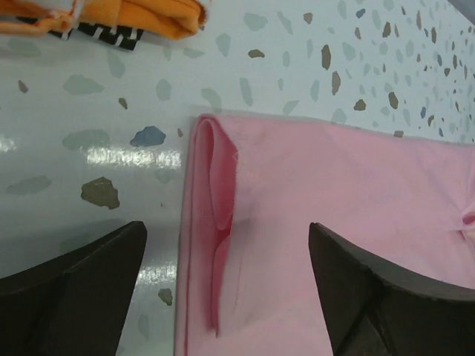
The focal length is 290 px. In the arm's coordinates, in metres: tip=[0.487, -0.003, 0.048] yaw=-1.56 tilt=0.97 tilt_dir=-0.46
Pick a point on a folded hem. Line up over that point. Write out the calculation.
Folded hem: at (216, 193)
Going straight down, the gripper lands at: (196, 219)
Gap right in the picture ≈ 0.013 m
Gap up in the picture ≈ 0.017 m
Picture right, in the arm's axes = (cos(yaw), sin(yaw)) = (cos(-1.56), sin(-1.56)) = (0.011, -1.000)
Picture up, in the arm's axes = (-sin(yaw), cos(yaw)) = (1.000, 0.011)
Move = gap right × picture right + gap up × picture up = 0.013 × (0.011, -1.000) + 0.017 × (1.000, 0.011) = (0.017, -0.013) m
New position = tip + move = (0.487, -0.003) + (0.017, -0.013) = (0.504, -0.016) m
Distance to move = √(0.017² + (-0.013)²) = 0.021 m
Lined up before the move (within 0.02 m)? 0.021 ≥ 0.02, so no
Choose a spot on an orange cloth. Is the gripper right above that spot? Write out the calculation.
Orange cloth: at (142, 15)
Going straight down, the gripper lands at: (196, 219)
Gap right in the picture ≈ -0.039 m
Gap up in the picture ≈ 0.102 m
Picture right, in the arm's axes = (cos(yaw), sin(yaw)) = (cos(-1.56), sin(-1.56)) = (0.011, -1.000)
Picture up, in the arm's axes = (-sin(yaw), cos(yaw)) = (1.000, 0.011)
Move = gap right × picture right + gap up × picture up = -0.039 × (0.011, -1.000) + 0.102 × (1.000, 0.011) = (0.102, 0.040) m
New position = tip + move = (0.487, -0.003) + (0.102, 0.040) = (0.589, 0.037) m
Distance to move = √(0.102² + 0.040²) = 0.110 m
Lined up (within 0.02 m)? 0.110 ≥ 0.02, so no
